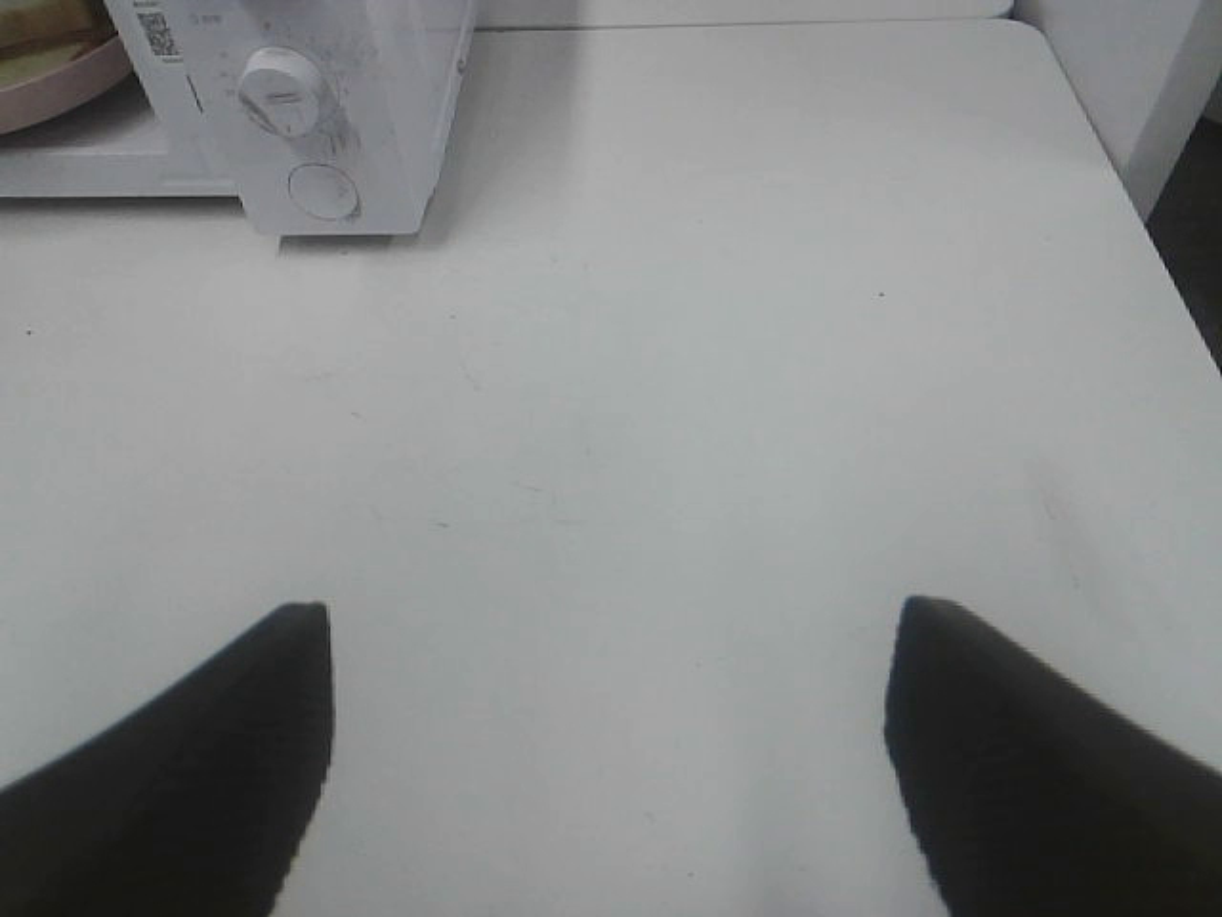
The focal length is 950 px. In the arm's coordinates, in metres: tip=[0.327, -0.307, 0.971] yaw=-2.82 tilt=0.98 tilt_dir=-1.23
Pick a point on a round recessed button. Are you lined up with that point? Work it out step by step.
Round recessed button: pixel (319, 190)
Where the gripper would land if lowered vertically: below the image
Error right in the image ~ -0.149 m
Error up in the image ~ 0.346 m
Image right, in the arm's axes = (cos(yaw), sin(yaw)) = (cos(-2.82), sin(-2.82)) = (-0.949, -0.316)
Image up, in the arm's axes = (-sin(yaw), cos(yaw)) = (0.316, -0.949)
Move = error right * image right + error up * image up = -0.149 * (-0.949, -0.316) + 0.346 * (0.316, -0.949) = (0.251, -0.281) m
Goal = tip + move = (0.327, -0.307) + (0.251, -0.281) = (0.578, -0.588) m
Length of the move = sqrt(0.251**2 + (-0.281)**2) = 0.377 m
Lined up (within 0.02 m)? 0.377 >= 0.02, so no
